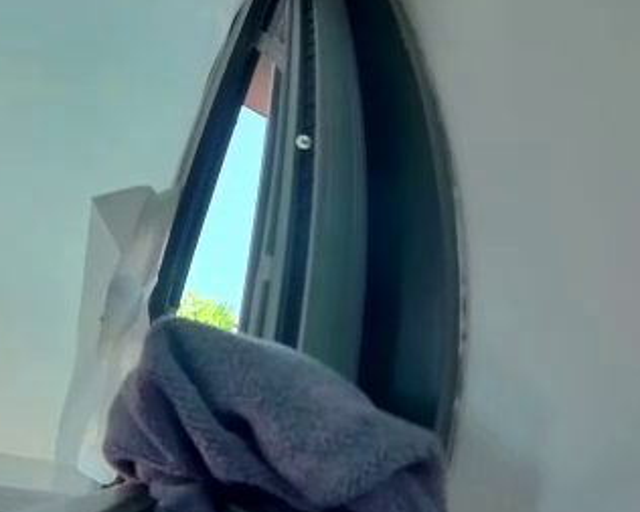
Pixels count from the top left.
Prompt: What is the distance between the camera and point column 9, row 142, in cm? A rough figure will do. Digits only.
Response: 20

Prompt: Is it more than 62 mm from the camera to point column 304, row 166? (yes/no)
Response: yes

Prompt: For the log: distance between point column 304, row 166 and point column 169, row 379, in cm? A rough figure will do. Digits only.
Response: 11

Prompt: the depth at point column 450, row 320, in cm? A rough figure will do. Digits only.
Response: 12

